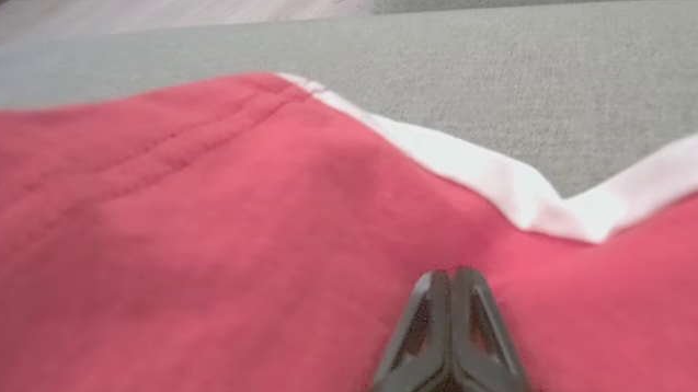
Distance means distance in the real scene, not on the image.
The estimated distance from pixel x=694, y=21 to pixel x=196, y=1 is 158.7 cm.
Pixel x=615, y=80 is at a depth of 17.8 cm.
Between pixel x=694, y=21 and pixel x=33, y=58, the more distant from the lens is pixel x=33, y=58.
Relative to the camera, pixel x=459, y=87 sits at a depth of 19.9 cm.
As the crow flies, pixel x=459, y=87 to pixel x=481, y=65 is 2.0 cm.
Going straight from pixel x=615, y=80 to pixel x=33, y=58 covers 34.3 cm.
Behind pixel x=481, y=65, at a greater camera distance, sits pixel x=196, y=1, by 141.4 cm.
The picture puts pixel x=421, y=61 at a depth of 22.6 cm.
